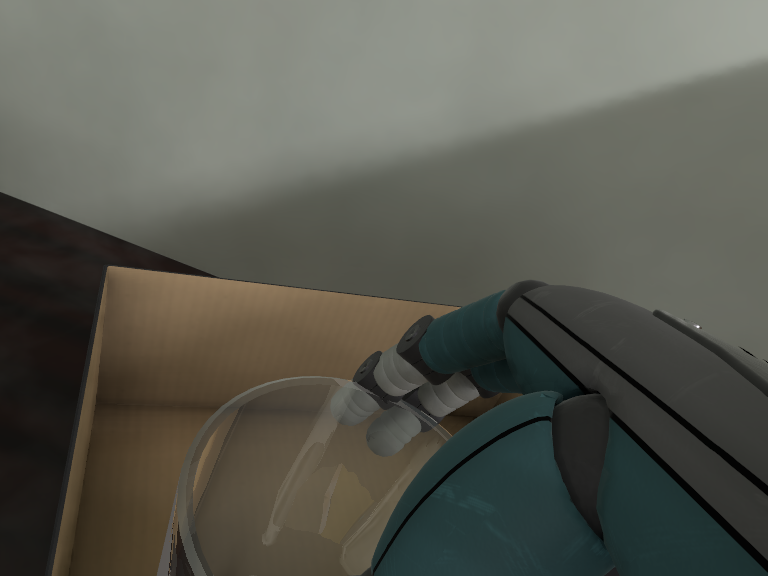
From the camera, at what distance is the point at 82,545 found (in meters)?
0.320

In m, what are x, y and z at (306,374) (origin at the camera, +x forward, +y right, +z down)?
(0.427, -0.055, 0.062)

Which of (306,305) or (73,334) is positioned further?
(73,334)

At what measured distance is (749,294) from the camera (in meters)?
0.665

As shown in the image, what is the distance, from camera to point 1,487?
0.334 meters

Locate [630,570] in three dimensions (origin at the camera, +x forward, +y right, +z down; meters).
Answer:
(0.063, 0.026, 0.030)

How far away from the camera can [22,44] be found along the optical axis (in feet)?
2.182

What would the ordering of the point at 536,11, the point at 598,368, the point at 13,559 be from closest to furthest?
the point at 598,368
the point at 13,559
the point at 536,11

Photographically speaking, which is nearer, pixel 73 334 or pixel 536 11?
pixel 73 334

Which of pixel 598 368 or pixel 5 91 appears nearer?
pixel 598 368

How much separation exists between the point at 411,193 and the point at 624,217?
0.233m

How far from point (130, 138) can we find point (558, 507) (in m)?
0.733

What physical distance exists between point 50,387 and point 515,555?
404mm

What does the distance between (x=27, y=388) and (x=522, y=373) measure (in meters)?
0.392

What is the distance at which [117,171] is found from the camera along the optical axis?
0.726 m

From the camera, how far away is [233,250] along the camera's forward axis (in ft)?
2.475

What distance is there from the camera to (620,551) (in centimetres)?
6.4

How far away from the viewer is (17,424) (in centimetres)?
36.8

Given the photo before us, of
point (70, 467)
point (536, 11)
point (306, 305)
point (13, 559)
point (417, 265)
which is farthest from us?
point (417, 265)

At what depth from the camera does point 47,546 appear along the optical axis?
31.8 centimetres

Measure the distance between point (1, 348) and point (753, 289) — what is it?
718mm

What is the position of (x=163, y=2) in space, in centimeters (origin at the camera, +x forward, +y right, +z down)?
(61.6, -22.7, -29.4)
